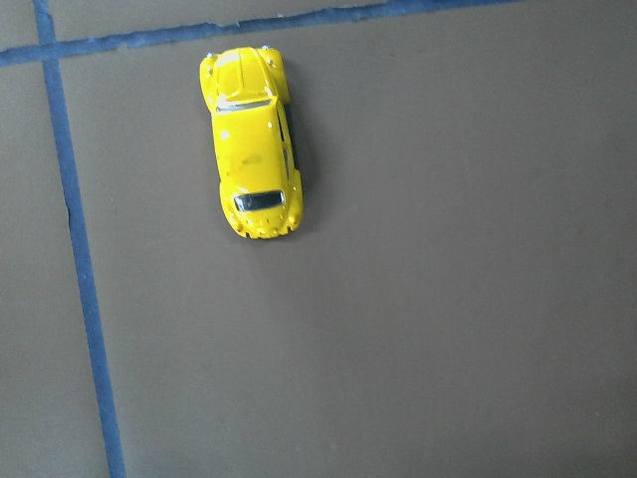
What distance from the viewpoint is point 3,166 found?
282 millimetres

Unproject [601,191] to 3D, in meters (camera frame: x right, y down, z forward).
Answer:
(0.175, -0.030, 0.285)

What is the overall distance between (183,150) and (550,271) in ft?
0.784

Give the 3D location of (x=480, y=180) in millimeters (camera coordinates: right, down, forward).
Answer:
(99, -37, 284)

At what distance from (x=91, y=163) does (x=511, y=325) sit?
0.912 feet

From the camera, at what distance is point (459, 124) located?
0.283 meters

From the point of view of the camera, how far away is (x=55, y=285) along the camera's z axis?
0.937 ft

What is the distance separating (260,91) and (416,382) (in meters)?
0.198

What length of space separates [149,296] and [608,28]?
0.326 m

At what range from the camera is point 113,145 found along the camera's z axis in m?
0.282

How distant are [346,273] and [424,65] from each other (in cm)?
13.5

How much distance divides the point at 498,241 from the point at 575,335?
3.04 inches

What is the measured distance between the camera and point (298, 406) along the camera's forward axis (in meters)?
0.290

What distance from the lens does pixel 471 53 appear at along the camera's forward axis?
0.280 m

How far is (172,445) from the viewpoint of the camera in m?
0.291

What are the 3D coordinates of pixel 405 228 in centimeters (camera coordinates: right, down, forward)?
(5.4, -0.8, 28.6)

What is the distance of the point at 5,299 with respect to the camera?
286mm

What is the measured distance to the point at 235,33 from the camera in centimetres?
27.9
